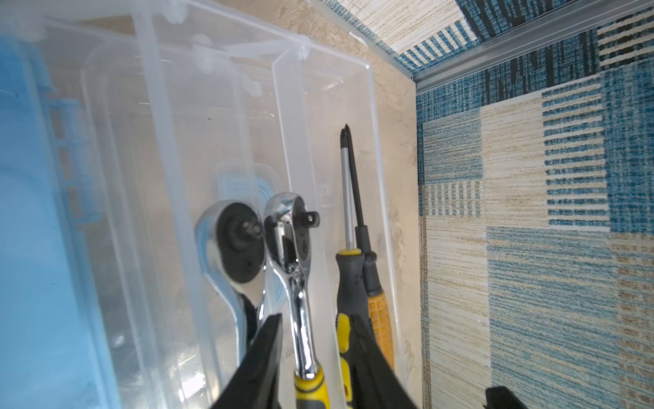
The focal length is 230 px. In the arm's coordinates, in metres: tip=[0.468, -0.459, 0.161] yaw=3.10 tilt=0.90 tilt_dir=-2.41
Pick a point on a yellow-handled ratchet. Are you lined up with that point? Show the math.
Yellow-handled ratchet: at (295, 269)
Spot straight below the gripper: (289, 319)
Error right in the image ≈ -0.001 m
Error up in the image ≈ 0.021 m
Image right, in the arm's axes = (cos(yaw), sin(yaw)) = (cos(3.10), sin(3.10)) = (-0.999, 0.042)
Image up, in the arm's axes = (-sin(yaw), cos(yaw)) = (-0.042, -0.999)
Move = error right × image right + error up × image up = -0.001 × (-0.999, 0.042) + 0.021 × (-0.042, -0.999) = (0.000, -0.021) m
New position = tip + move = (0.468, -0.459) + (0.000, -0.021) = (0.468, -0.480) m
Distance to move = √(0.000² + (-0.021)²) = 0.021 m
Lined up (within 0.02 m)? 0.021 ≥ 0.02, so no
